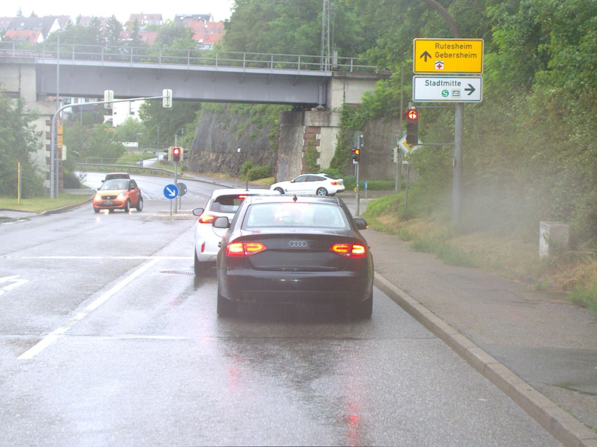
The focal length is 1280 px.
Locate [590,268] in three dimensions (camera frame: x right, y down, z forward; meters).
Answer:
(4.18, 0.64, 18.36)

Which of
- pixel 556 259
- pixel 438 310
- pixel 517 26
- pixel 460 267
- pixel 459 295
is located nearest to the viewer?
pixel 438 310

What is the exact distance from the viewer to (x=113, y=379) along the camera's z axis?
9608 millimetres

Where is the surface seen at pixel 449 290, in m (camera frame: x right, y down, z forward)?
(1.93, 0.85, 16.36)

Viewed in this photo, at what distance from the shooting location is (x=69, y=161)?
7798 cm

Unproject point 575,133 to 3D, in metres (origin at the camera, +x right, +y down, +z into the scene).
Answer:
(4.69, -1.52, 21.68)

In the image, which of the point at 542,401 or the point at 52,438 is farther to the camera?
the point at 542,401

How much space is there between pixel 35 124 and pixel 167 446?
69.2 meters

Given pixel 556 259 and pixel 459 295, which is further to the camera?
pixel 556 259

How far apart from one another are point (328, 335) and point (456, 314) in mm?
1417

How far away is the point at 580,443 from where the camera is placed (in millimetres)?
7194

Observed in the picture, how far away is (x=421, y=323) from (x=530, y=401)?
15.2 feet

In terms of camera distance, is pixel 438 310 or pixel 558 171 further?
pixel 558 171

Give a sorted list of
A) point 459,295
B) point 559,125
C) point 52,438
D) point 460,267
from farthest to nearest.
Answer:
point 559,125 → point 460,267 → point 459,295 → point 52,438

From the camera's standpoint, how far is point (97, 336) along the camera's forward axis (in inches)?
475

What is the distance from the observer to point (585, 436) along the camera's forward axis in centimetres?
718

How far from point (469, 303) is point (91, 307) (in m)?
4.32

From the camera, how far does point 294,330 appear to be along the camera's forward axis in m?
13.7

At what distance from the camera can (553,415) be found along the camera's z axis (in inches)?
316

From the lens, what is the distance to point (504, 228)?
89.3 ft

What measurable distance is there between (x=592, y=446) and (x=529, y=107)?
68.3 feet

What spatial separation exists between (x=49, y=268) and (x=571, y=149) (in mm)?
8745

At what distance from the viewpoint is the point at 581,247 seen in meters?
19.1
